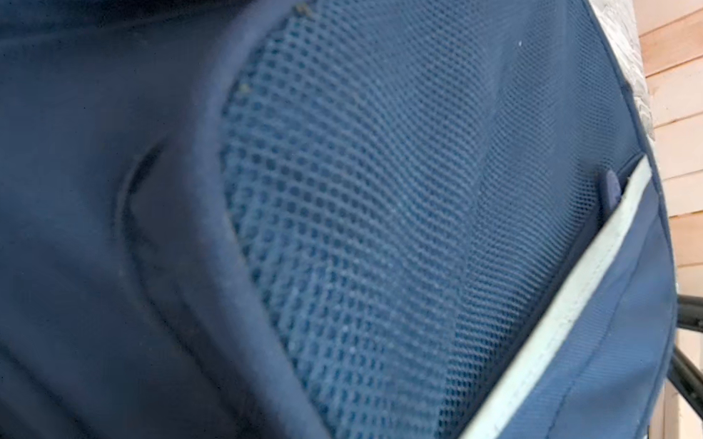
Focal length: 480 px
### Along the viewing direction, how far away is the spot at (584, 411)? A rough figure will do.
About 0.15 m

### Compute the depth of the spot at (459, 71) in camera coordinates. A rough figure will do.
About 0.10 m

### What is the depth value of the spot at (649, 318)? A rough figure will do.
About 0.19 m

### The spot at (597, 271) and the spot at (317, 41): which is further from the camera?
The spot at (597, 271)

### I want to know how far the spot at (634, 126) is from the camera. A rough figure will do.
About 0.22 m

### Can you estimate how far the spot at (459, 71) is from the spot at (383, 68)? A rough figure will do.
About 0.03 m

